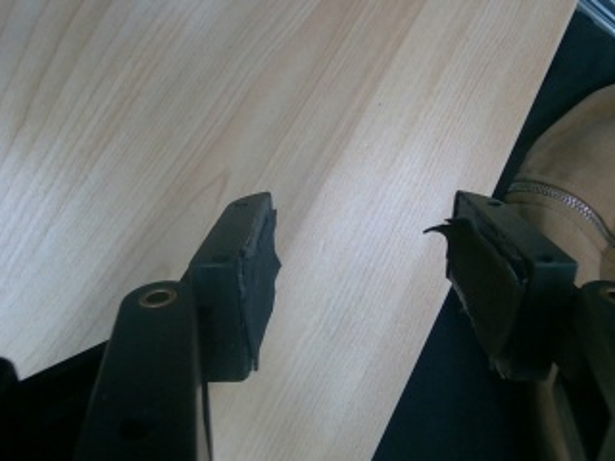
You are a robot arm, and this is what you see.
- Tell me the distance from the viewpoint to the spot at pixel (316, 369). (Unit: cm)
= 19.4
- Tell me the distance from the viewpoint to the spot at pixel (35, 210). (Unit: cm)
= 17.9
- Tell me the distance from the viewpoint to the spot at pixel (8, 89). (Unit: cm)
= 18.1
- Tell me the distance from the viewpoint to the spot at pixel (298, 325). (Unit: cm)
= 19.4
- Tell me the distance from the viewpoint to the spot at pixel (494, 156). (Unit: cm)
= 22.3
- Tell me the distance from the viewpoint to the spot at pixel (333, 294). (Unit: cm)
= 19.8
